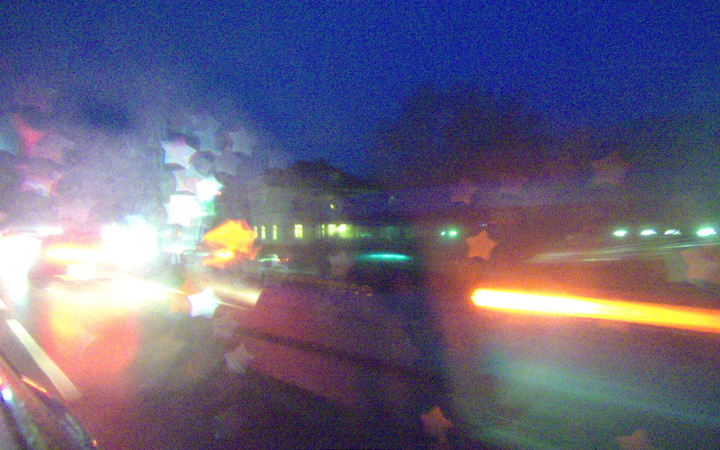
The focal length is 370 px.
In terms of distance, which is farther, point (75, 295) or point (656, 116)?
point (75, 295)

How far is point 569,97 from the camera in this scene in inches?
74.5

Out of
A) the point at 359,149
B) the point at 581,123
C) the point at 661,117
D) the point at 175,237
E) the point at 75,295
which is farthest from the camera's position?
the point at 175,237

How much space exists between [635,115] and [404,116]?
3.50 feet

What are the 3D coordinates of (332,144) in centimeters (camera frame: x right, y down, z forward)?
(-15, -54, 259)

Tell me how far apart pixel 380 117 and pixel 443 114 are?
393 mm

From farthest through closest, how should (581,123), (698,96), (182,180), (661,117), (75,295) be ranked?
(182,180) > (75,295) > (581,123) > (661,117) > (698,96)

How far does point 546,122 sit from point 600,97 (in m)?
0.26

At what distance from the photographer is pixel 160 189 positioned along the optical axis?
3091 centimetres

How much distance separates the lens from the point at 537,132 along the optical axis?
192 cm

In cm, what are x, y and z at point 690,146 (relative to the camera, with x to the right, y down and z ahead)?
(143, -32, 159)

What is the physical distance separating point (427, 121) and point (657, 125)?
113cm

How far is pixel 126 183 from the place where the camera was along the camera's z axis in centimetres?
931

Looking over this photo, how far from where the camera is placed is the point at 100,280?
8928 mm

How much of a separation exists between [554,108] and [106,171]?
398 inches

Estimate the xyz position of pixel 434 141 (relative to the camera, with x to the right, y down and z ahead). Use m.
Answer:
(0.49, -0.49, 2.32)

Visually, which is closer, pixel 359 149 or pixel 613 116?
pixel 613 116

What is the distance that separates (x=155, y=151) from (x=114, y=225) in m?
24.6

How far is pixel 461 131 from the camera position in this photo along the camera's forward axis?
86.1 inches

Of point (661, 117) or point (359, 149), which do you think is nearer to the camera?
point (661, 117)

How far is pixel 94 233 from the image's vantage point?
9.08 m

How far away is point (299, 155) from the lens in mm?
2643

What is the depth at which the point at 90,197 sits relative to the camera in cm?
893
